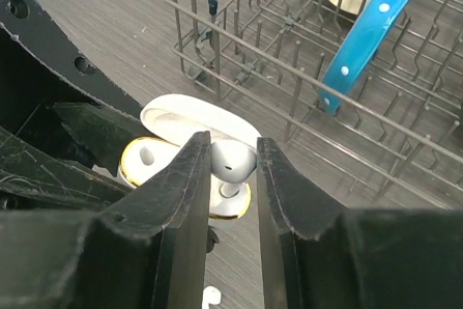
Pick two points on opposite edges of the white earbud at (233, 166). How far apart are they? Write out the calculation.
Real span ≈ 1.6 cm
Edges: (233, 139), (233, 183)
Span in pixels = 183 - 139 = 44 px
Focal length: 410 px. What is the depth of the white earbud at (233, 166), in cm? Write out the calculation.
Distance = focal length × real span / span in pixels = 410 × 1.6 / 44 = 14.9 cm
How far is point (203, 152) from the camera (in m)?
0.124
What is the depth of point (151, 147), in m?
0.161
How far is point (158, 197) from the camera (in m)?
0.088
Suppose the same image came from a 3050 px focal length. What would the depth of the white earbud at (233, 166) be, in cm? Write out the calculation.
Distance = focal length × real span / span in pixels = 3050 × 1.6 / 44 = 110.9 cm
